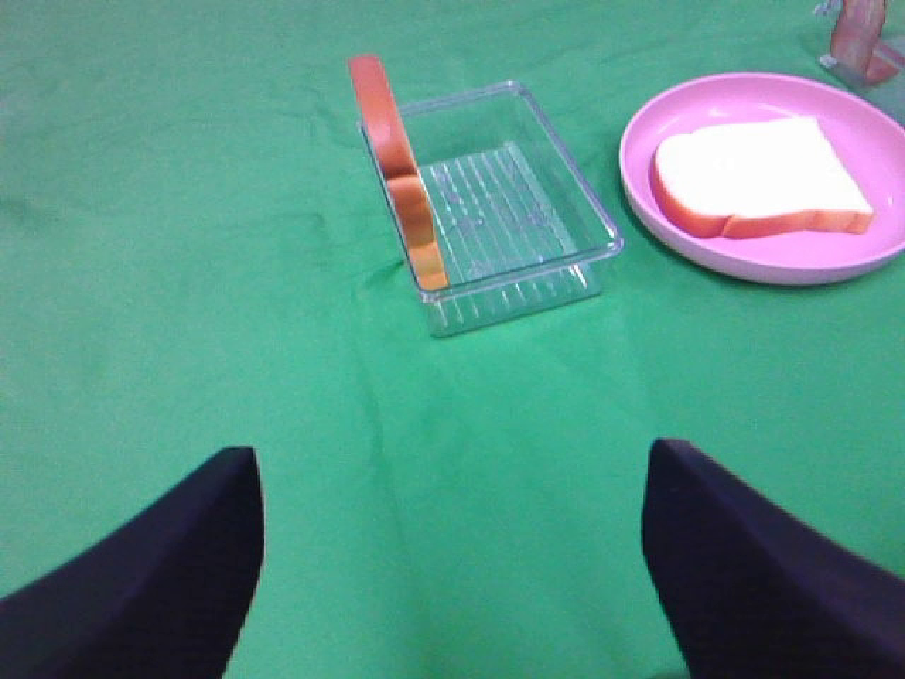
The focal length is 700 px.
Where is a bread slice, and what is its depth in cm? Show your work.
Position in the image: (737, 180)
Edge pixels: (652, 182), (847, 173)
Size in pixels = sqrt((847 - 652)^2 + (182 - 173)^2) = 195 px
True size ≈ 13.2 cm
Distance from the camera = focal length * true size / size in pixels = 700 * 13.2 / 195 = 47.4 cm
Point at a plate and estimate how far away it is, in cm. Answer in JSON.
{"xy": [866, 137], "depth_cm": 52.5}
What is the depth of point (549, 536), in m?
0.366
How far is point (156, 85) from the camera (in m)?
0.658
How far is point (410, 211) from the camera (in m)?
0.418
